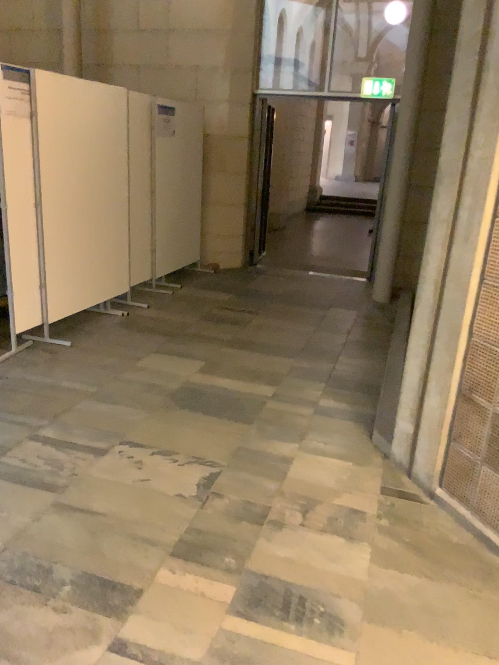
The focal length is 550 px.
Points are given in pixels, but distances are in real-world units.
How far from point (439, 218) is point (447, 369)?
2.20ft

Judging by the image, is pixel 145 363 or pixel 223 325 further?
pixel 223 325

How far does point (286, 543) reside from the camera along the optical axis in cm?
225

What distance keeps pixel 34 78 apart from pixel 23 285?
141cm

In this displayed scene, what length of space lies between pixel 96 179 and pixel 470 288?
331 cm

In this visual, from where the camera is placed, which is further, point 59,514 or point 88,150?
point 88,150

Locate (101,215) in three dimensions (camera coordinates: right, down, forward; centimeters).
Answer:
(-127, -95, 472)

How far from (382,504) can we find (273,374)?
1.53m

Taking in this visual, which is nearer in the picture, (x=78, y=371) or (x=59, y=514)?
(x=59, y=514)

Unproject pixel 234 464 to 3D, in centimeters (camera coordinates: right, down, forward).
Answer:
(-7, 71, 278)

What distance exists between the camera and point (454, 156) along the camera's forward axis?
7.59 feet

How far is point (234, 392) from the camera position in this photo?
3.58m

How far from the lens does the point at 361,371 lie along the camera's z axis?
406cm

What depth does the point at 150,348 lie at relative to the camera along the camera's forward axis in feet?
14.0

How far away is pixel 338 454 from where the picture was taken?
2939 mm

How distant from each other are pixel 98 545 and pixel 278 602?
735 mm

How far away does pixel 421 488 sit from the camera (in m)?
2.64

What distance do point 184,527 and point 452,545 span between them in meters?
1.12

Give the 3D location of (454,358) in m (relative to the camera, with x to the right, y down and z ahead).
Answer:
(0.91, 0.15, 2.41)

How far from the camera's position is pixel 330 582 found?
205cm

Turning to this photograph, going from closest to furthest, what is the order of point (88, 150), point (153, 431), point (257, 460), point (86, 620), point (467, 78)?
point (86, 620)
point (467, 78)
point (257, 460)
point (153, 431)
point (88, 150)

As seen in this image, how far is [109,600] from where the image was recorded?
6.23ft

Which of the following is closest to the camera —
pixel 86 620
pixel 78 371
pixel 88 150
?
pixel 86 620
